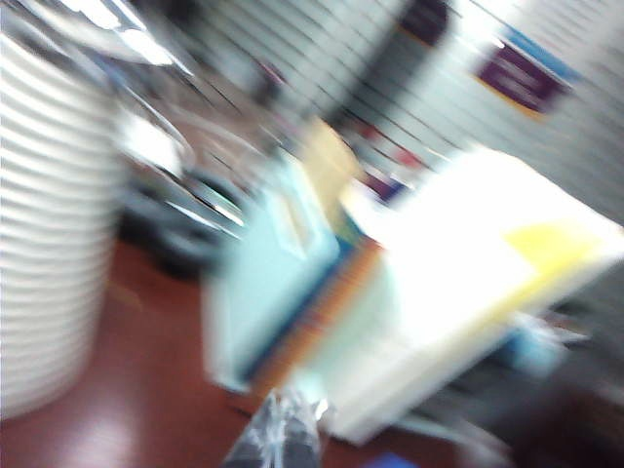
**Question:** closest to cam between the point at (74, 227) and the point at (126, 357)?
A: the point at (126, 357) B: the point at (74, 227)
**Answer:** B: the point at (74, 227)

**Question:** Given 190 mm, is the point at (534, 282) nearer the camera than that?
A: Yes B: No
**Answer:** B: No

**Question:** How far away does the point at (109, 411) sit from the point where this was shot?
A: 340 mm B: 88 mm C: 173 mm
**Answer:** A: 340 mm

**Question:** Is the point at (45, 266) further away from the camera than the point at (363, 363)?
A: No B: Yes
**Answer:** A: No

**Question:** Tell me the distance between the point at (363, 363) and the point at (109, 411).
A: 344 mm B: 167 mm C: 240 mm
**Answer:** C: 240 mm

